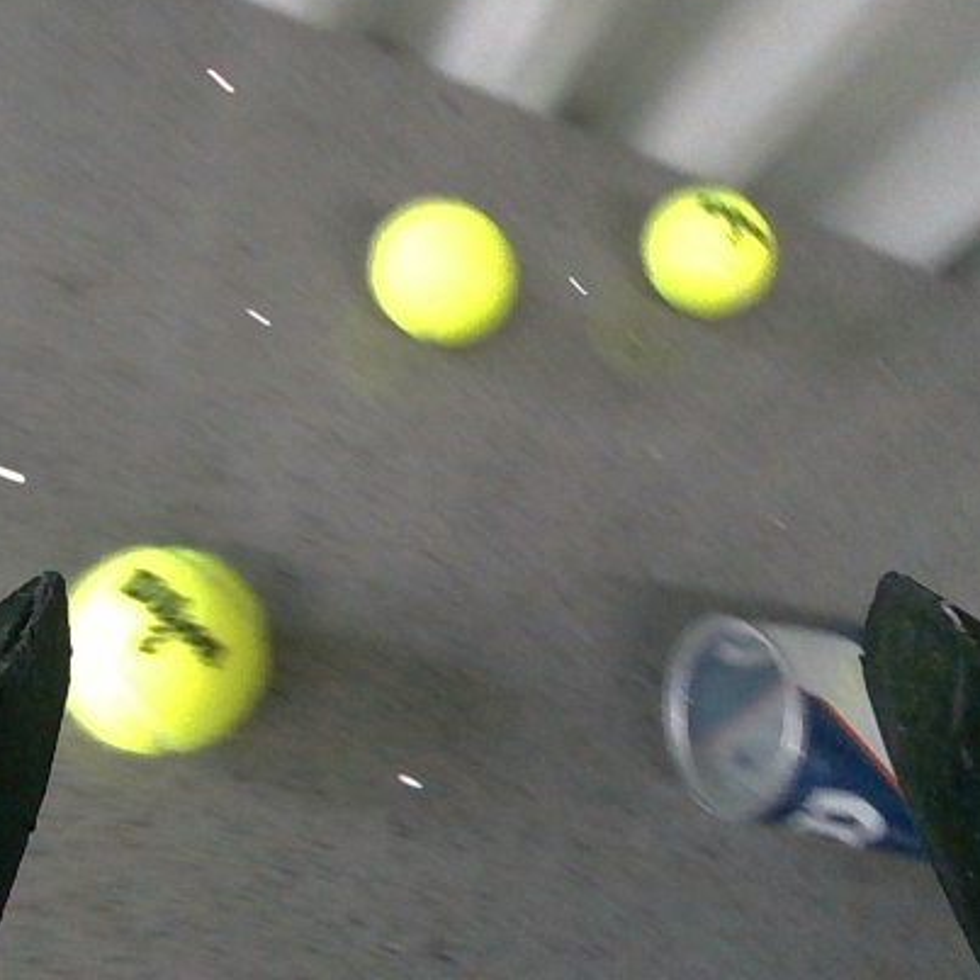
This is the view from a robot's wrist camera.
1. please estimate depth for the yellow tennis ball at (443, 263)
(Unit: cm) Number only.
45.7
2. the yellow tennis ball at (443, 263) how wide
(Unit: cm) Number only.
7.7
